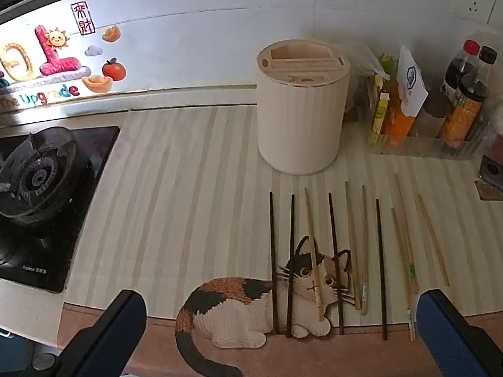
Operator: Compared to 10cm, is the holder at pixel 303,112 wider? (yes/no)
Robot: yes
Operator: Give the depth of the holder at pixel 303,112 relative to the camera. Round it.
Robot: 44cm
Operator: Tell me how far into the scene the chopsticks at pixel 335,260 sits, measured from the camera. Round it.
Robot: 47cm
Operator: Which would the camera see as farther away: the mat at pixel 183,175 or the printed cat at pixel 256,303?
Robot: the mat
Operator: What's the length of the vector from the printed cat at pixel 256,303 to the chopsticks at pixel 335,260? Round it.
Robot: 13cm
